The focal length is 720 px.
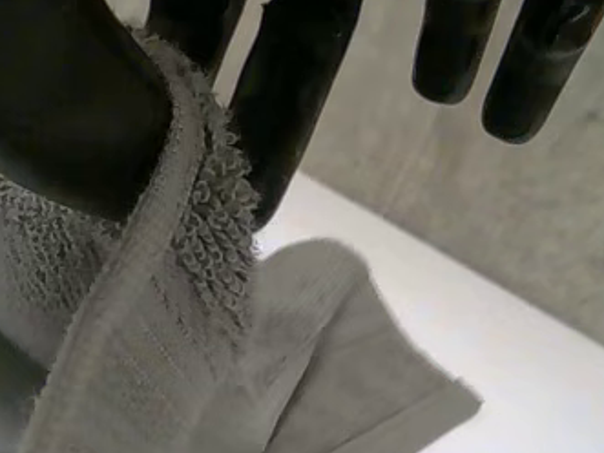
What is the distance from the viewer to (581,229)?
65.3cm

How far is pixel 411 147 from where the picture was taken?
2.401 feet

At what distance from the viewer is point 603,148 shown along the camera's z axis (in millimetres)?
640

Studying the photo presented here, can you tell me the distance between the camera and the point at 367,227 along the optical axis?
2.330 ft

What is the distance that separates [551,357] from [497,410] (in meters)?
0.134

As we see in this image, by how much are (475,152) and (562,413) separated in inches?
11.02

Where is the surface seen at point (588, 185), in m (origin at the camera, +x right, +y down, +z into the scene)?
(0.244, -0.034, 0.649)

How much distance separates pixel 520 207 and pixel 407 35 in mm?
199

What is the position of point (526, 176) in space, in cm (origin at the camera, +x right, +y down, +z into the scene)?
(20.0, -4.4, 67.5)

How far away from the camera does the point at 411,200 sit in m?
0.735

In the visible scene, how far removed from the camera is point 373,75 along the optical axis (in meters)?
0.749

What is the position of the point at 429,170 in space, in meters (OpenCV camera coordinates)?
(0.122, -0.053, 0.723)

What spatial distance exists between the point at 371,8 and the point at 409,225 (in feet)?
0.716

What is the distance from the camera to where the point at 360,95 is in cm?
75.7

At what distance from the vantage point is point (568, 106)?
65.4 centimetres

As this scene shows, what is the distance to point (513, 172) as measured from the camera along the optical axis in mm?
681
